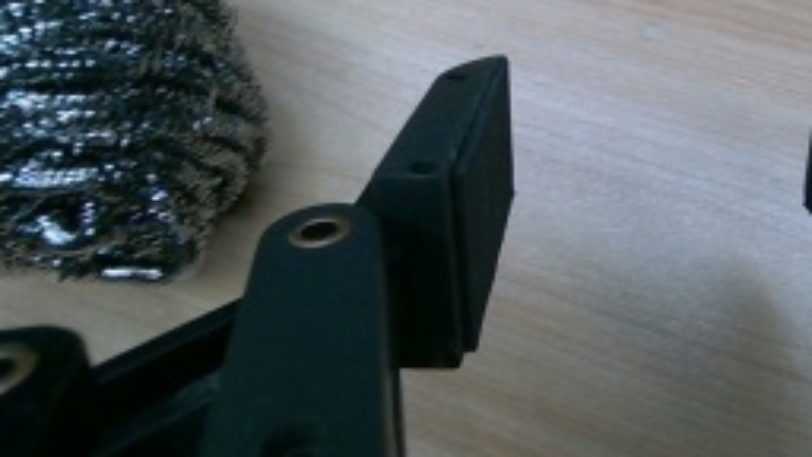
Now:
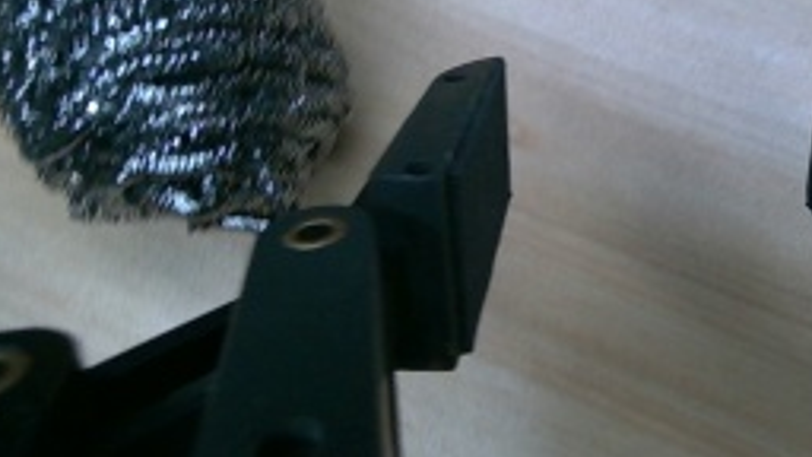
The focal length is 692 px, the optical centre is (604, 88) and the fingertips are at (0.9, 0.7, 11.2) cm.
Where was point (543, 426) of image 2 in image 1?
out of view
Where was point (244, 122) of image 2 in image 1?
[139, 137]
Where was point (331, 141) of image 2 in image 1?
[239, 186]
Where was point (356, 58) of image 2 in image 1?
[278, 109]
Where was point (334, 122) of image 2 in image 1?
[246, 161]
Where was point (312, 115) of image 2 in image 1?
[219, 141]
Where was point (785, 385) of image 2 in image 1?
[750, 438]
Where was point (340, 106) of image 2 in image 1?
[253, 144]
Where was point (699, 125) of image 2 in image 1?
[644, 166]
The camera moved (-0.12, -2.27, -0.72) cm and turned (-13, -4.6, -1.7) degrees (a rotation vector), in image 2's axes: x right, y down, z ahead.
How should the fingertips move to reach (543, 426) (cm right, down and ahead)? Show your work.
Same point in image 1: out of view, so can't triangulate
Estimated depth: about 12.3 cm
Right of the camera = (x - centre x) * depth / focal length = (543 - 604) * 12.3 / 692 = -1.1 cm
Down from the camera = (y - centre y) * depth / focal length = (426 - 88) * 12.3 / 692 = 6.0 cm
Offset = (right, down, depth) - fingertips = (-1.1, 6.0, 12.3) - (0.9, 0.7, 11.2) = (-2.0, 5.3, 1.1) cm
Between the fingers? no
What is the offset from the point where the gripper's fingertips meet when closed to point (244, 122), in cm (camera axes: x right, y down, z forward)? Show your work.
Same point in image 1: (139, 137)
Lens distortion: small
Corrected for the turn = (139, 137) rotated by (13, 4.6, 1.7) degrees = (212, -32)
Disparity in y = -32 - 122 = -154 px
Pixels from centre = -32 - 88 = -120 px
Depth = (focal length * move down - pixels from centre * move ahead) / disparity = (692 * (-2.27) - (-120) * (-0.72)) / (-154) = (-1570.84 - 86.4) / (-154) = -1657.24 / (-154) = 10.8 cm
Right of the camera = (x - centre x) * depth / focal length = (244 - 604) * 10.8 / 692 = -5.6 cm
Down from the camera = (y - centre y) * depth / focal length = (122 - 88) * 10.8 / 692 = 0.5 cm
Offset = (right, down, depth) - fingertips = (-5.6, 0.5, 10.8) - (0.9, 0.7, 11.2) = (-6.5, -0.2, -0.4) cm
Between the fingers? no
